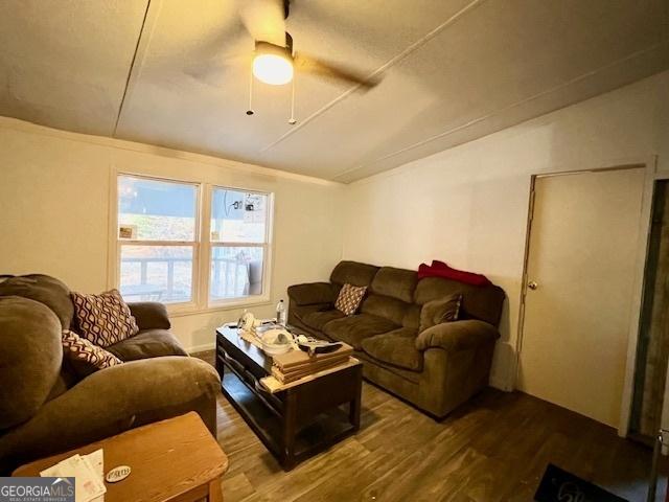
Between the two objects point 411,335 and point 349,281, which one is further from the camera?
point 349,281

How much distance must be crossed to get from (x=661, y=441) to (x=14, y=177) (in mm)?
4334

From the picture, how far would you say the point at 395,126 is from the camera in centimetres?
270

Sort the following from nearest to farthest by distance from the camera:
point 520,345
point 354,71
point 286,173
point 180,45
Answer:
point 180,45 < point 354,71 < point 520,345 < point 286,173

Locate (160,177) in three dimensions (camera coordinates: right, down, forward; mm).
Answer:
(-1754, -743, 3012)

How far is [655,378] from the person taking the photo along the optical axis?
2104 mm

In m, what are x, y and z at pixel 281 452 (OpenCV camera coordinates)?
(-0.30, 1.16, 1.72)

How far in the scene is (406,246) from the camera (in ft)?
12.0

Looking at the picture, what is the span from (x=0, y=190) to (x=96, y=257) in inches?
31.0

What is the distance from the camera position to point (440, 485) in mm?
1634

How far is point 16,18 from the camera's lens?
140cm

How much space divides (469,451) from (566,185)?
7.18 ft

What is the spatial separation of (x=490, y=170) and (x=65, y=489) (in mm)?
3379

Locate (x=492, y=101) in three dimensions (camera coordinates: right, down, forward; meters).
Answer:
(1.23, -1.15, 2.31)

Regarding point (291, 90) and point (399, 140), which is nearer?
point (291, 90)

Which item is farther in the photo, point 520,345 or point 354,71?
point 520,345

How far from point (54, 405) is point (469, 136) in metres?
3.44

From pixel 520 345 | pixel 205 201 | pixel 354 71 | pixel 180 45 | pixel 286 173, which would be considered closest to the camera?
pixel 180 45

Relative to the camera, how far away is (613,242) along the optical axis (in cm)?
226

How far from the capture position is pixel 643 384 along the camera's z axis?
215 cm

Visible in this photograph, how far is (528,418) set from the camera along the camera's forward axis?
2.30 m

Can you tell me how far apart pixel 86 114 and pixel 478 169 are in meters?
3.40

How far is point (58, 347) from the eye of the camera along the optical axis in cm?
125
